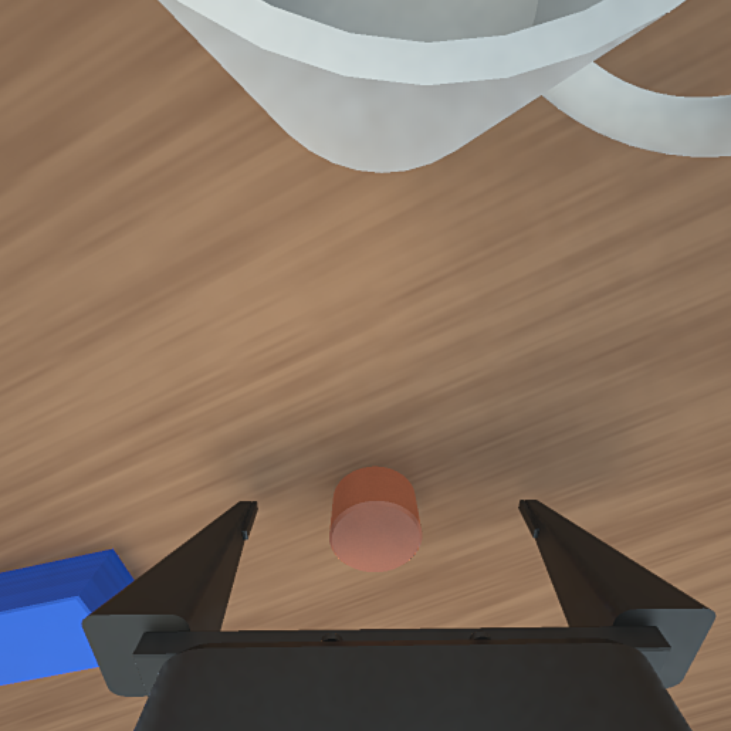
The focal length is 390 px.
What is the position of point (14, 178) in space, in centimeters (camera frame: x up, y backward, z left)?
(5.3, -11.4, 10.0)

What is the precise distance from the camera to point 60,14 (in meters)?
0.10

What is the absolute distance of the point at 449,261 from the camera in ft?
0.40

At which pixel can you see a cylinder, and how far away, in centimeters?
(375, 520), 13.3 centimeters

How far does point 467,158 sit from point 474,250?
2.6cm

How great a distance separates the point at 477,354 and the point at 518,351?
0.047 feet

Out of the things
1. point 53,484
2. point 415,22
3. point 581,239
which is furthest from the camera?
point 53,484

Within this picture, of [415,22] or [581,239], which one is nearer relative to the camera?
[415,22]

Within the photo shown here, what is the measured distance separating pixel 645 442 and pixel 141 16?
206 millimetres

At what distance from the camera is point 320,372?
5.37 inches

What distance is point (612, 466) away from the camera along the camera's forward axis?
0.498 feet

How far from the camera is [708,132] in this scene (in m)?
0.07

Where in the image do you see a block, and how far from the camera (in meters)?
(40, 618), 0.147 meters

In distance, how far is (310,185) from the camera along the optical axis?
11.5 cm

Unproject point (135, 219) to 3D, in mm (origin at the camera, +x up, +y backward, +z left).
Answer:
(43, -118, 68)

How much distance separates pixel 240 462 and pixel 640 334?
150mm

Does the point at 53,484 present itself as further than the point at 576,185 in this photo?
Yes

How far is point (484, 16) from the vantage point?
0.321 ft

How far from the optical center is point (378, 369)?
0.14 m
